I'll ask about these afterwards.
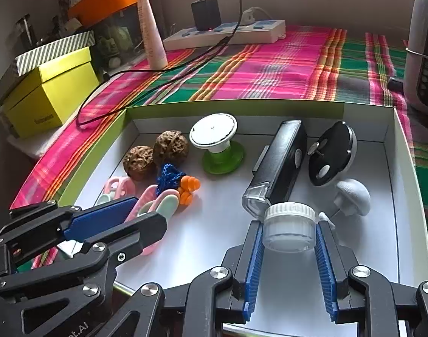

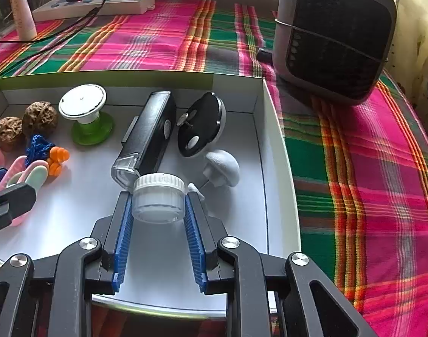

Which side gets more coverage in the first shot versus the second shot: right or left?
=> left
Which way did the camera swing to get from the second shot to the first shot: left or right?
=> left
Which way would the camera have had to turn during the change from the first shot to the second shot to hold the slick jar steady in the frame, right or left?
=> left
